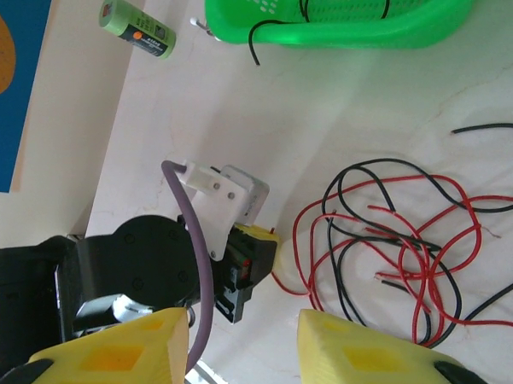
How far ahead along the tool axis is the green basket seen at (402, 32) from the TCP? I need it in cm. 18.2 cm
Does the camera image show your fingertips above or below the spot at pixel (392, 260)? Below
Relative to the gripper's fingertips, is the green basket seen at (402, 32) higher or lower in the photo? Higher
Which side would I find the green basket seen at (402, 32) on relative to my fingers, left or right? Right
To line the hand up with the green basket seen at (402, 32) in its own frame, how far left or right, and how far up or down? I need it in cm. Right by 10.6 cm / up by 7.6 cm
